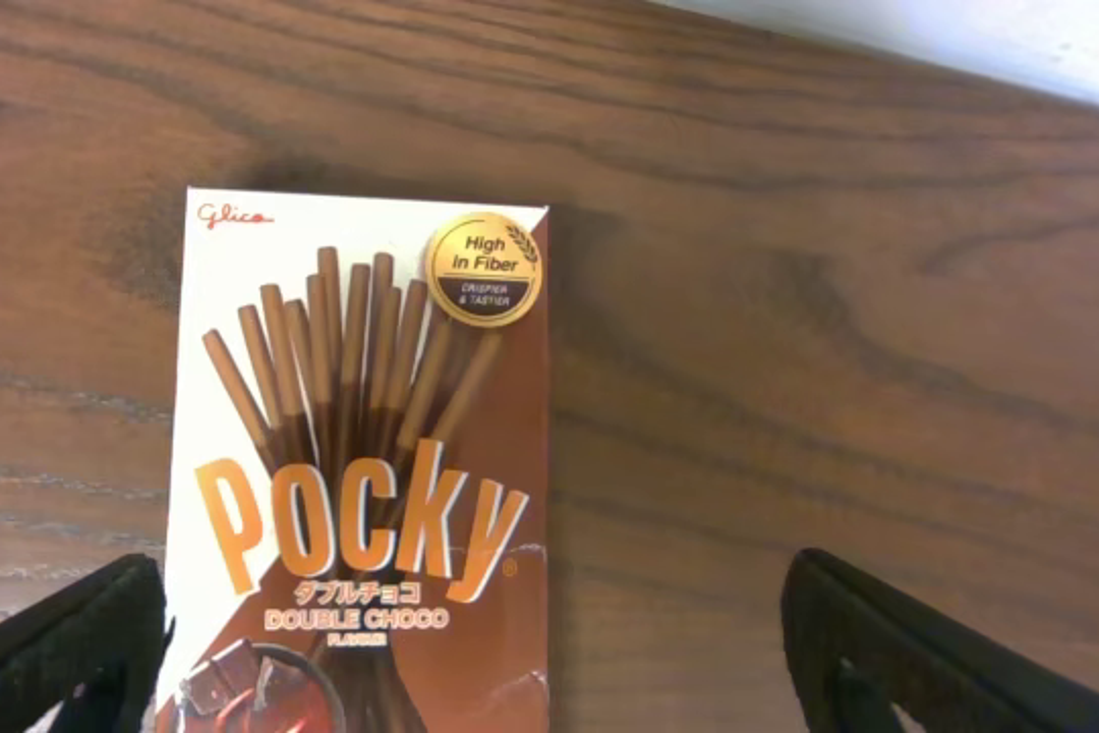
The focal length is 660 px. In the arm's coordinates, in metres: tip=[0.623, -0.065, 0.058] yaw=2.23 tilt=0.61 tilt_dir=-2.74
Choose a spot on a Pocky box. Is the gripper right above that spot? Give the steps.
Pocky box: pixel (361, 489)
Where the gripper would land: (431, 568)
Gap right in the image ≈ -0.015 m
Gap up in the image ≈ 0.015 m
Image right, in the arm's axes = (cos(yaw), sin(yaw)) = (cos(2.23), sin(2.23)) = (-0.612, 0.790)
Image up, in the arm's axes = (-sin(yaw), cos(yaw)) = (-0.790, -0.612)
Move = gap right * image right + gap up * image up = -0.015 * (-0.612, 0.790) + 0.015 * (-0.790, -0.612) = (-0.003, -0.021) m
Target = tip + move = (0.623, -0.065) + (-0.003, -0.021) = (0.620, -0.086) m
Distance to move = sqrt((-0.003)^2 + (-0.021)^2) = 0.021 m
Lined up (within 0.02 m)? 0.021 >= 0.02, so no
